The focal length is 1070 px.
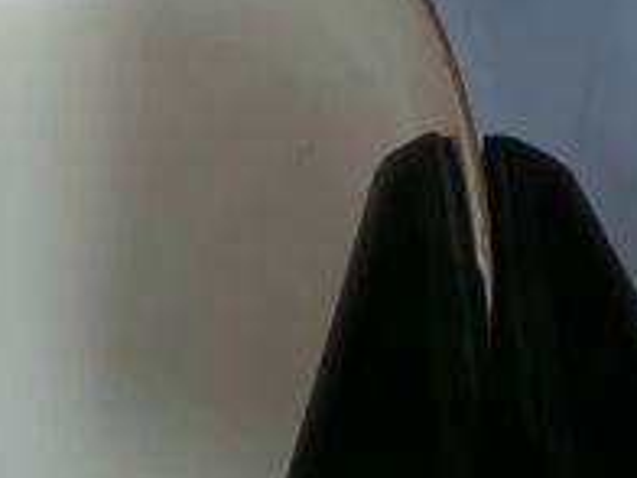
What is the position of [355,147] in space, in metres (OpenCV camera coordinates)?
(0.005, -0.012, 0.140)

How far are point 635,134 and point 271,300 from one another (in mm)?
578

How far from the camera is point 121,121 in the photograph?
157mm

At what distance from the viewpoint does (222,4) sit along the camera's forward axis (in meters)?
0.148

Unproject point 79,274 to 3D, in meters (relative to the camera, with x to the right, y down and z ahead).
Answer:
(-0.035, 0.005, 0.159)

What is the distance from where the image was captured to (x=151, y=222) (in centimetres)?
15.5

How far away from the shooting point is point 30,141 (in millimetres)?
161

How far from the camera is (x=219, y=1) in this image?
0.487ft

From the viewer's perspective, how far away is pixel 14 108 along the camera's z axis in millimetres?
161

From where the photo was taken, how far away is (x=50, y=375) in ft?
0.521

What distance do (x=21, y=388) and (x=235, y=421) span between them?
3.4 centimetres

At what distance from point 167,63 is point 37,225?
3.2 centimetres

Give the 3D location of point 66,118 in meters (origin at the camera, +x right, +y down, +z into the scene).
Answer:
(-0.037, -0.018, 0.159)

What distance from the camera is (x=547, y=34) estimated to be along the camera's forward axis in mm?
694

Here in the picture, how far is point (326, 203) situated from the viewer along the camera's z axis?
14.3 centimetres
